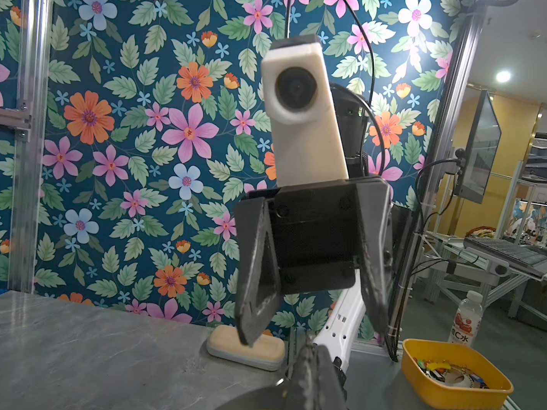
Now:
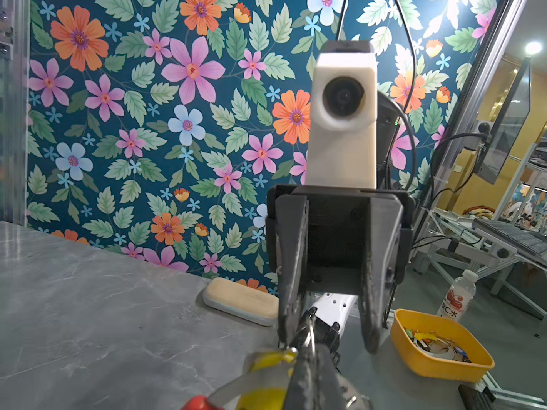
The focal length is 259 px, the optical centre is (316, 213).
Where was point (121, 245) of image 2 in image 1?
[124, 303]
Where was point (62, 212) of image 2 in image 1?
[68, 276]
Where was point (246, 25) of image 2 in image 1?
[236, 90]
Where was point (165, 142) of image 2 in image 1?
[166, 198]
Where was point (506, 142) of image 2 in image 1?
[484, 164]
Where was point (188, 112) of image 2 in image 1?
[187, 169]
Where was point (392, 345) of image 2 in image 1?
[405, 378]
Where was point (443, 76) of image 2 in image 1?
[415, 113]
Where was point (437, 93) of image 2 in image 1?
[413, 127]
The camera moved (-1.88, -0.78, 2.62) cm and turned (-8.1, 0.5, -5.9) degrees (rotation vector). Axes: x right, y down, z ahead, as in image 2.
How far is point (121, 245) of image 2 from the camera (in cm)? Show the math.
In image 1: (124, 303)
Lens distortion: small, but non-square pixels can throw off triangulation
Depth ≈ 71.4 cm
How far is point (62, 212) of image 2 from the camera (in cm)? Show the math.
In image 1: (68, 276)
Lens distortion: small
Corrected for the turn = (68, 276) rotated by (8.1, -0.5, 5.9) degrees = (65, 213)
Disparity in x = 65 − 62 = 3 px, too small to triangulate
Depth ≈ 68.2 cm
